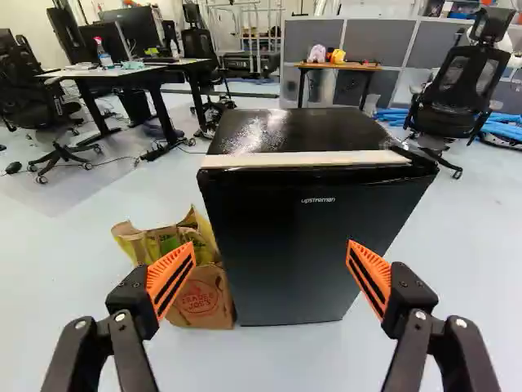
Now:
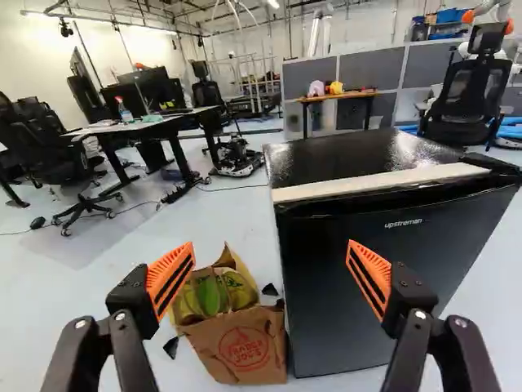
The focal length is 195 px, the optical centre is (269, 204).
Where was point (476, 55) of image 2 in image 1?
[476, 42]
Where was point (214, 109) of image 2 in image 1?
[204, 62]
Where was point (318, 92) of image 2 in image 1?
[318, 59]
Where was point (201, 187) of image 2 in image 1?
[184, 148]
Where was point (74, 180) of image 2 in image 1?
[51, 126]
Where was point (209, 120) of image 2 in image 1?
[197, 75]
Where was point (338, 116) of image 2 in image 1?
[336, 89]
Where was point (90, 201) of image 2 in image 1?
[67, 150]
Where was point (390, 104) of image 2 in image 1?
[391, 82]
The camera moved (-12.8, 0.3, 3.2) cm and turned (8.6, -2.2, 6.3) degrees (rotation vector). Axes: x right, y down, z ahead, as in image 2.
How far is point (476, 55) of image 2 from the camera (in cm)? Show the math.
Same point in image 1: (476, 42)
Lens distortion: too large to triangulate
Depth by eye ≈ 124.5 cm
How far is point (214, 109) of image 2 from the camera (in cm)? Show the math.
Same point in image 1: (204, 62)
Lens distortion: small
Corrected for the turn = (204, 62) rotated by (-8.6, 2.2, -6.3) degrees = (205, 111)
Parallax in x = 205 − 214 = -9 px, too small to triangulate
Depth by eye ≈ 215.7 cm
